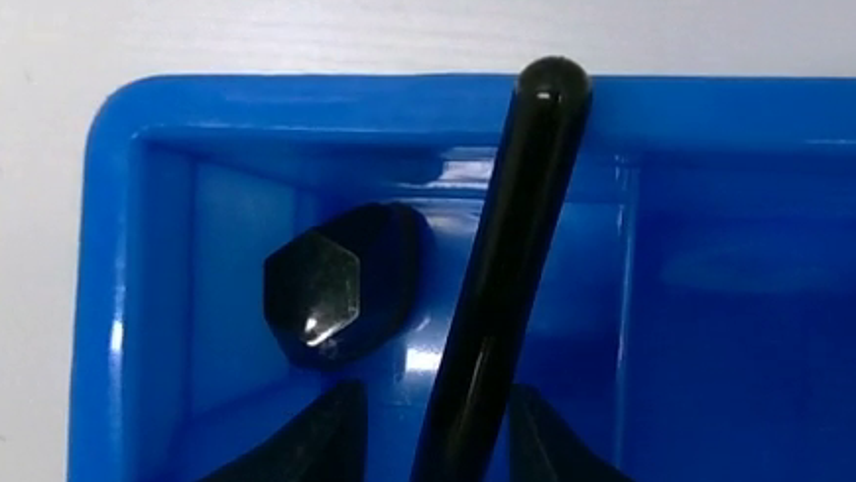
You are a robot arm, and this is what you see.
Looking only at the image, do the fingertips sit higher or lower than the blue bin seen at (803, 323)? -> Lower
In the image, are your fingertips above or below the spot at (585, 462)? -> Above
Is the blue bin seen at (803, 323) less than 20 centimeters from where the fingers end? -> Yes
